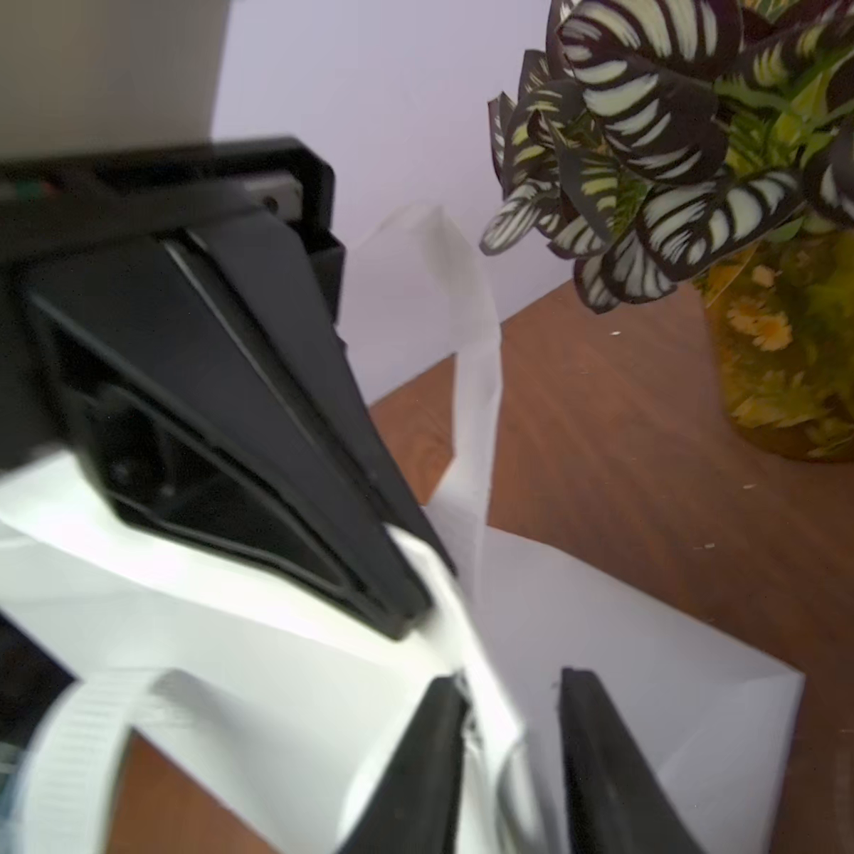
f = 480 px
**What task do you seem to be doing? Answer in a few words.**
Handling a white sheet or bag

**Say how far the tool tip is from the spot near (492, 710). Report lengths in centimeters.**
1.9 cm

**Based on this wrist cam shot, is the plant jar near (825, 354) left of where the TCP is now?**
no

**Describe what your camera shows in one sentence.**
Black gripper parts are at a crumpled white sheet-like material over a brown wood-look surface, with a dark, white-striped leafy plant in a yellowish floral pot at the upper right.

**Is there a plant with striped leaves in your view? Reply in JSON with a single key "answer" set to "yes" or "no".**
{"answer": "yes"}

**How far in front of the tool tip does the plant jar near (825, 354) sit along the tool axis, ignoring sideways offset? Report lengths in centimeters.**
21.1 cm

